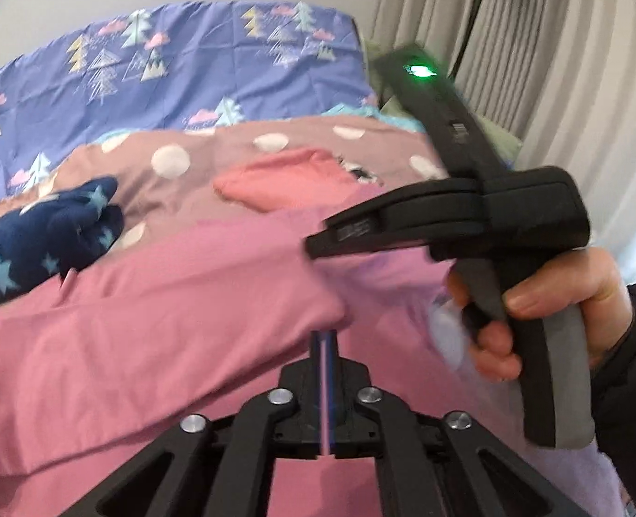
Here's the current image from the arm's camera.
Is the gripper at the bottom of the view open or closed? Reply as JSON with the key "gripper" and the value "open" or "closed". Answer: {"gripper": "closed"}
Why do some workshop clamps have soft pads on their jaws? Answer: The soft pads help stop the jaws from denting or scratching the piece being held.
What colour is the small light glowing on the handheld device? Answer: The light is green.
So how far away from us is the spot at pixel (265, 41) in this picture? Answer: 76.2 centimetres
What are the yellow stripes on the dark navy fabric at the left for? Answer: The dark navy fabric has light blue stars on it, not yellow stripes.
